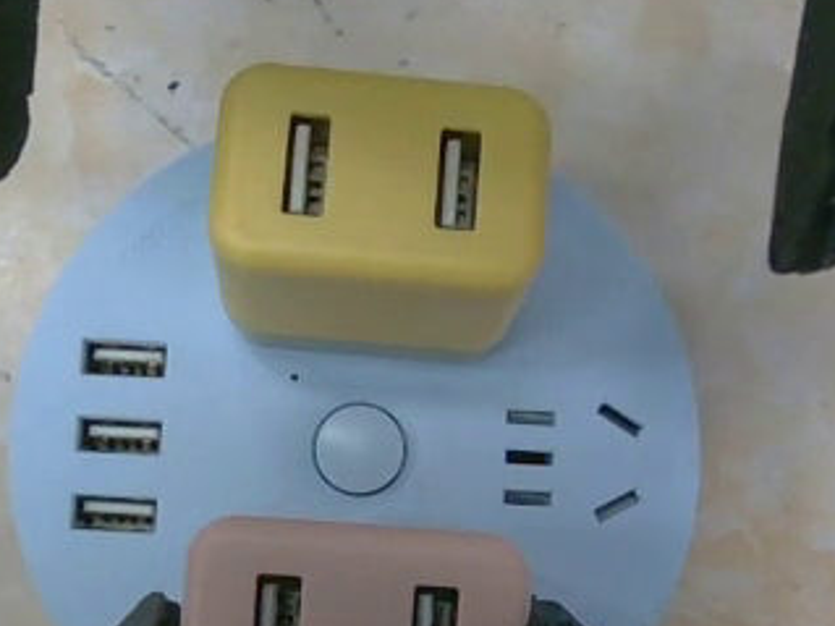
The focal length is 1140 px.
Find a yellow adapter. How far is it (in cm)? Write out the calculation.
Location: (378, 171)
Endpoints: (213, 196), (544, 226)
Size in the image = √((544 - 213)² + (226 - 196)²) = 332 px
Real size ≈ 3.9 cm
Depth = focal length × real size / size in the image = 1140 × 3.9 / 332 = 13.4 cm
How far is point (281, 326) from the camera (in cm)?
15.4
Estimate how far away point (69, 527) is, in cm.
17.3
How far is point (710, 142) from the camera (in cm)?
21.3
